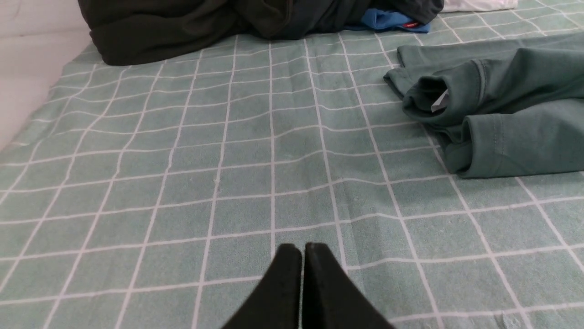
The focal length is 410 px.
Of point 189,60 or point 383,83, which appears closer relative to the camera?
point 383,83

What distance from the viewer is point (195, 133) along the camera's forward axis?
0.41 m

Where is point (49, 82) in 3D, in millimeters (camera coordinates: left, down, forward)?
(344, -123, 583)

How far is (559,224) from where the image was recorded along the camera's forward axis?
0.913ft

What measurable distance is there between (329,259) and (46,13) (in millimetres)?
842

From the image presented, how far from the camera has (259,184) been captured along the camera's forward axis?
34.0 cm

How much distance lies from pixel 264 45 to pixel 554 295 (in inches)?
17.70

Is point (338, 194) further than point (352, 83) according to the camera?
No

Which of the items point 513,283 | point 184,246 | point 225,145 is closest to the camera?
point 513,283

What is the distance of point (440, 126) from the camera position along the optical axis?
33.9 cm

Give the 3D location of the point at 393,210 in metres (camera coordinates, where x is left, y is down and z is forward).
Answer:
(-0.073, 0.030, 0.302)

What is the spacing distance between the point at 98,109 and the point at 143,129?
0.259ft

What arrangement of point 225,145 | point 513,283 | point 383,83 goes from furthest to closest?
point 383,83
point 225,145
point 513,283

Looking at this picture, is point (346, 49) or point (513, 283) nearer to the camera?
point (513, 283)

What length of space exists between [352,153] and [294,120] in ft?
0.25

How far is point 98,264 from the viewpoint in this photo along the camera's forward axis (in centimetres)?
29.2

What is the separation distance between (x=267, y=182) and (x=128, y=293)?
5.21 inches

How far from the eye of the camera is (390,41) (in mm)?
533

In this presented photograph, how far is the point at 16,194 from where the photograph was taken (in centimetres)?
36.4

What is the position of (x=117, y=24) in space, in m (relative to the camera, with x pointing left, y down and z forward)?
(0.230, -0.189, 0.540)

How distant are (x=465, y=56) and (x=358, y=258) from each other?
0.31 metres

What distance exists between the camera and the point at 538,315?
23.1 cm

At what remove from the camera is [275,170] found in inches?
13.87
